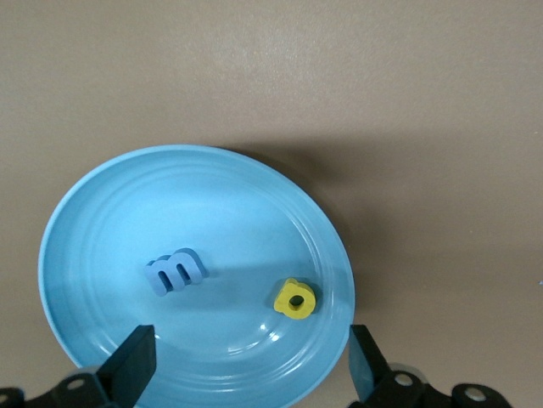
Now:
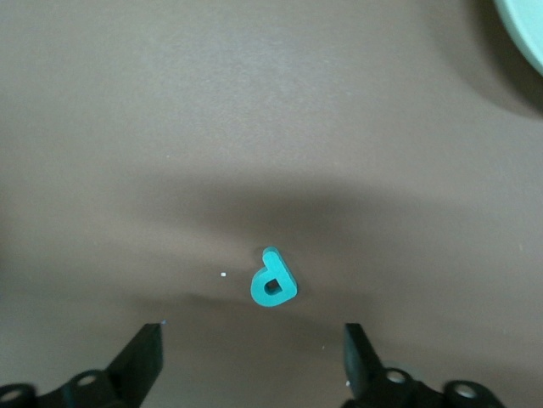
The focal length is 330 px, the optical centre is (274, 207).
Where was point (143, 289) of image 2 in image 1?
[520, 259]
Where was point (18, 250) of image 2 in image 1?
[401, 257]
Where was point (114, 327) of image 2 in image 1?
[494, 300]
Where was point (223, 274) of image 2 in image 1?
out of view
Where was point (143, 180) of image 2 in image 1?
[514, 160]
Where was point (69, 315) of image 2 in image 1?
[451, 301]
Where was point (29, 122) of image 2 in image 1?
[401, 142]
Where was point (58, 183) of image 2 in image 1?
[433, 187]
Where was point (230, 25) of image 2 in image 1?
out of view
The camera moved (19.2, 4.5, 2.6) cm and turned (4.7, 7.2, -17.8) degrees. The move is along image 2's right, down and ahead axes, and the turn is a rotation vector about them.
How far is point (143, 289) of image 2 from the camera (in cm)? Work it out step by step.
Same point in image 1: (520, 259)
Lens distortion: small
With the camera's turn undone = (520, 259) rotated by (-4.7, -7.2, 17.8) degrees = (437, 345)
Disparity in x = 437 - 143 = 294 px
Pixels from centre = 437 - 274 = 163 px
Depth = (focal length · move right - pixels from centre · move ahead) / disparity = (330 · 19.2 - 163 · 2.6) / 294 = (6336 - 423.8) / 294 = 5912.2 / 294 = 20.1 cm
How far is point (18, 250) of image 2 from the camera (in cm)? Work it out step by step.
Same point in image 1: (401, 257)
Lens distortion: small
With the camera's turn undone = (401, 257) rotated by (-4.7, -7.2, 17.8) degrees = (333, 312)
Disparity in x = 333 - 18 = 315 px
Pixels from centre = 333 - 274 = 59 px
Depth = (focal length · move right - pixels from centre · move ahead) / disparity = (330 · 19.2 - 59 · 2.6) / 315 = (6336 - 153.4) / 315 = 6182.6 / 315 = 19.6 cm
